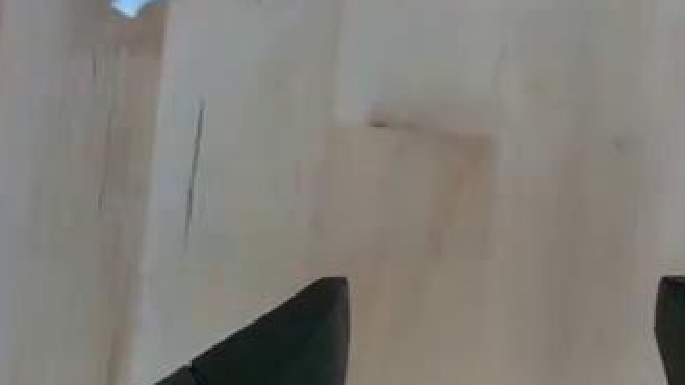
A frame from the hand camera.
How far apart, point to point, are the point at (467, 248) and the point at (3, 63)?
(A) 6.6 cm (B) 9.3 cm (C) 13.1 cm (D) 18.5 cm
C
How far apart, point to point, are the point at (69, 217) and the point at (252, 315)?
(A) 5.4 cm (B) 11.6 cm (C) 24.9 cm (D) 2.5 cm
A
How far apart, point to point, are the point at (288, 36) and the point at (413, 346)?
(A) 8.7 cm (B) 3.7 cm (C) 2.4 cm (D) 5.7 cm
A
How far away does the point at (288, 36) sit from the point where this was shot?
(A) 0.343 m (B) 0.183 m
B
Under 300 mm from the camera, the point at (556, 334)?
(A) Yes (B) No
A
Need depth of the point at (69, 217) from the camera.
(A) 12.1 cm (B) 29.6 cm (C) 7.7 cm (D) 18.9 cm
D
